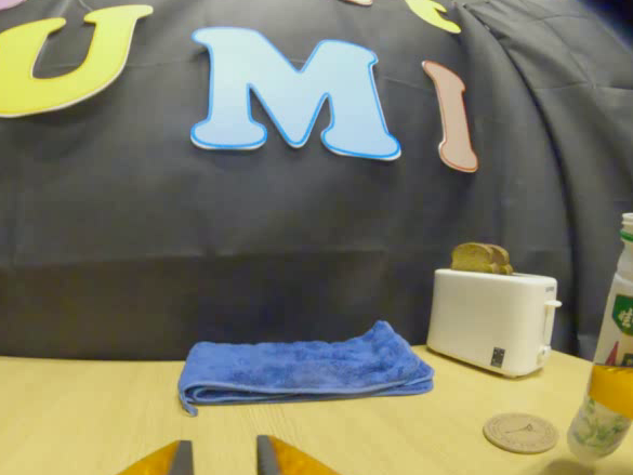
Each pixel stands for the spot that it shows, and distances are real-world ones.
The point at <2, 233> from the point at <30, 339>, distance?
21.1 centimeters
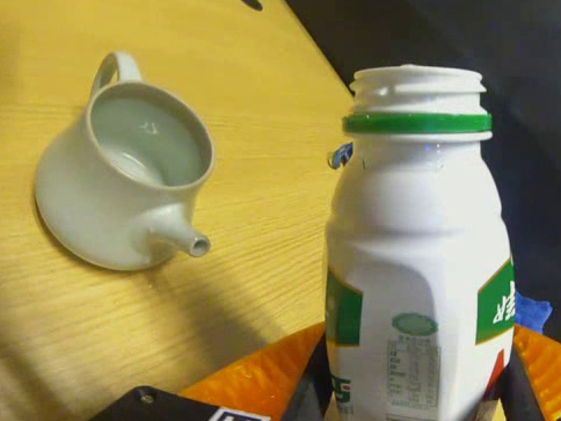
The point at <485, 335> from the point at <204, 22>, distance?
47.6 centimeters
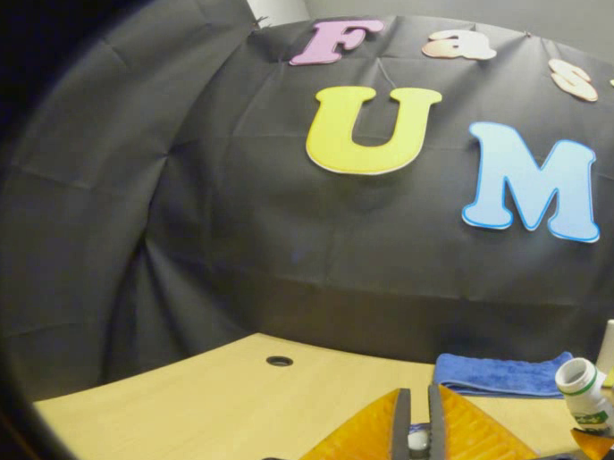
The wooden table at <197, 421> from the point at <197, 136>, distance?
84.6 centimeters
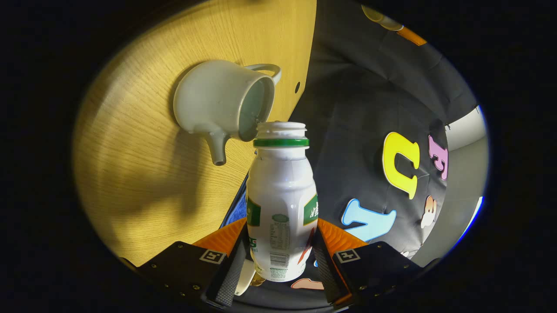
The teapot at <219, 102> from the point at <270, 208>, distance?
7.3 centimeters
